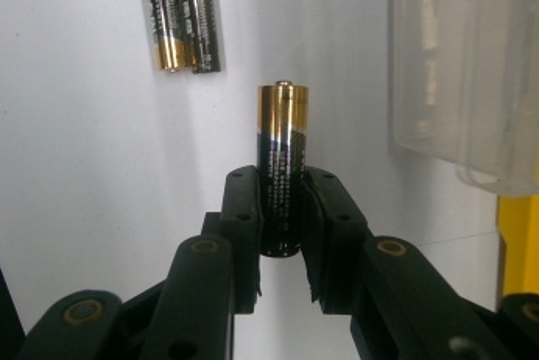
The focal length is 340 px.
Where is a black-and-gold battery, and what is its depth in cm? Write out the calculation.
Pixel: (198, 44)
Edges: (186, 37), (215, 34)
Span in the image = √((215 − 186)² + (37 − 34)²) = 29 px
Real span ≈ 1.4 cm
Distance from the camera = focal length × real span / span in the image = 340 × 1.4 / 29 = 16.4 cm
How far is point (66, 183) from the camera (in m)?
0.18
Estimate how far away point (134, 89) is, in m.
0.17
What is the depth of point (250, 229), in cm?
7.0
